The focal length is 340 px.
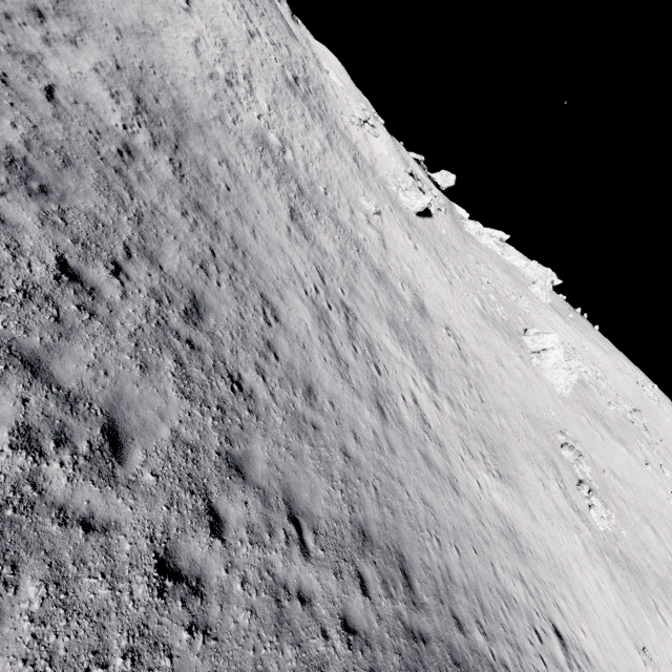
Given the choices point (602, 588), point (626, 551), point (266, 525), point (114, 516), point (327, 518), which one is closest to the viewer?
point (114, 516)

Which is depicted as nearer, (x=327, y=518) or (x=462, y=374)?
(x=327, y=518)

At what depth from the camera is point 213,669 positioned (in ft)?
16.0

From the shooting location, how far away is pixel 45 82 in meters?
9.27

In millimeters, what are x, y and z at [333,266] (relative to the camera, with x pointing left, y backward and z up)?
(143, -18312, 3806)

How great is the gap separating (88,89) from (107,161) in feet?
10.7

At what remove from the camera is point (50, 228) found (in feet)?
22.9

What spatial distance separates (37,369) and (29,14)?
12.2m

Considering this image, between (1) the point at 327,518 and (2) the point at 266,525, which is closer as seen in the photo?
(2) the point at 266,525

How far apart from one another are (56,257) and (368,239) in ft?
65.4

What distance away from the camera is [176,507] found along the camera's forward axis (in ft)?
18.9

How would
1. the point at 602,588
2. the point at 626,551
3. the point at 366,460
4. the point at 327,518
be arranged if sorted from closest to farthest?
the point at 327,518 → the point at 366,460 → the point at 602,588 → the point at 626,551

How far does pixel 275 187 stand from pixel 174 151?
20.8ft

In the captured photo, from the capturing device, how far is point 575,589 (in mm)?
16125

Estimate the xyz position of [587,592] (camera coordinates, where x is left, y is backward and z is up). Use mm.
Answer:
(-12396, -16562, -12655)

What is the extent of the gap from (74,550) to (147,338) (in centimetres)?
396

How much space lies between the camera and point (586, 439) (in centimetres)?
2789

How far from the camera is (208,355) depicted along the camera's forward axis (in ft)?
27.2

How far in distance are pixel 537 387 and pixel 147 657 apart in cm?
3077

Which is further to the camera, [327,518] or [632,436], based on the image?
[632,436]

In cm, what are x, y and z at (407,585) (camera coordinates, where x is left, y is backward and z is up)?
(-193, -902, -670)

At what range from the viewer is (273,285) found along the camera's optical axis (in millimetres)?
12797

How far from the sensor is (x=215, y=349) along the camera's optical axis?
859 cm
